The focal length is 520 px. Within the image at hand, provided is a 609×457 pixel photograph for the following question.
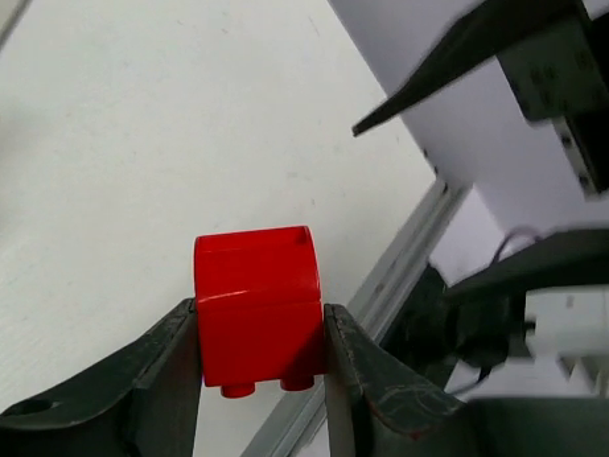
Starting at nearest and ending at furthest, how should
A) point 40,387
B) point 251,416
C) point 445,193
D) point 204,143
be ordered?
point 40,387 → point 251,416 → point 204,143 → point 445,193

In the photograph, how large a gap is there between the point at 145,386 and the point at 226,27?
1.685 ft

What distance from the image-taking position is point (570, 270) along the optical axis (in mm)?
206

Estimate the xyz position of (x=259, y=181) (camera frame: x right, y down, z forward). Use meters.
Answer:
(-0.044, -0.046, 0.512)

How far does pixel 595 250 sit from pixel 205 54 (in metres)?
0.408

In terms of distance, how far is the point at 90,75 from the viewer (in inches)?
16.55

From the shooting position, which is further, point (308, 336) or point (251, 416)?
point (251, 416)

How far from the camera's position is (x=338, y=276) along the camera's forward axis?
55.1 cm

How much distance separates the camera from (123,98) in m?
0.436

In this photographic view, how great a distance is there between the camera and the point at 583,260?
0.668 ft

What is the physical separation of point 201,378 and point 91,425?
0.248 feet

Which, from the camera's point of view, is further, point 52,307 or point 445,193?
point 445,193

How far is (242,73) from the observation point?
535 mm

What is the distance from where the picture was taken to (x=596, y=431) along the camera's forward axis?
0.033 metres

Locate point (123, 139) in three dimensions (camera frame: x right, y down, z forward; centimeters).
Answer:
(-14.9, -7.3, 42.5)

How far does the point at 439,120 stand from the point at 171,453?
2.324 ft

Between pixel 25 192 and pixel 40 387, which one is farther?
pixel 25 192

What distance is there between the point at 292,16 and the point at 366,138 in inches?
6.54

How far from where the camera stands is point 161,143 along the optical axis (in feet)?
1.474

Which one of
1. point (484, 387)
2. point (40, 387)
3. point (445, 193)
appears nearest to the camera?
point (40, 387)

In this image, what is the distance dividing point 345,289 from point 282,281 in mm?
425

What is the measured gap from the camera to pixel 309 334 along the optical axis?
134 mm

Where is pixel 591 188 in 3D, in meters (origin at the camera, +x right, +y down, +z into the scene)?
(0.131, -0.018, 0.241)
